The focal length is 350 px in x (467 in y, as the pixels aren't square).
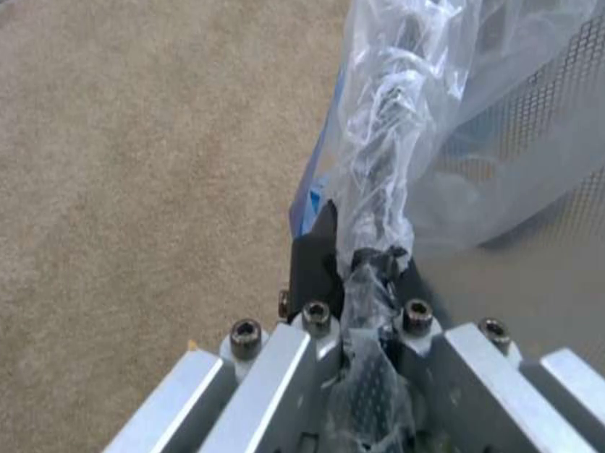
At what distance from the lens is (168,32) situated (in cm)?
62.4

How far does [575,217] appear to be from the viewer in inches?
8.01

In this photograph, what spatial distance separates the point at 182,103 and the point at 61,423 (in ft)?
1.21

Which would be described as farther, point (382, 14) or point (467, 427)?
point (382, 14)

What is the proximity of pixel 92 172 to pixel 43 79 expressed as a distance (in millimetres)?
151

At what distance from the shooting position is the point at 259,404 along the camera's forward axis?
0.235ft

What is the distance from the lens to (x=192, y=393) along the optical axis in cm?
7.6

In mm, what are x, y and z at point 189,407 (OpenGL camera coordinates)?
(-24, -29, -74)

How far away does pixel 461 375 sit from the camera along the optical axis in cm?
7.9

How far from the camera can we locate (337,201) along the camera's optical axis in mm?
126

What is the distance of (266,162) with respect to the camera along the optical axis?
553 mm

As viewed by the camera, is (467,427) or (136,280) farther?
(136,280)

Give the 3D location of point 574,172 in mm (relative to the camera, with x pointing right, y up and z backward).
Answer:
(157, 24, -196)

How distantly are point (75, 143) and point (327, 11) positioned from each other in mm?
520

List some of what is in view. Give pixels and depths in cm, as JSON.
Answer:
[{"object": "bin", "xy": [580, 150], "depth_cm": 19.0}]

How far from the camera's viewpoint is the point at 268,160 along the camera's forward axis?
55.5cm

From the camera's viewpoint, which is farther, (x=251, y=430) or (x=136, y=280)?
(x=136, y=280)

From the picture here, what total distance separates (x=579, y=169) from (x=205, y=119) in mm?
493
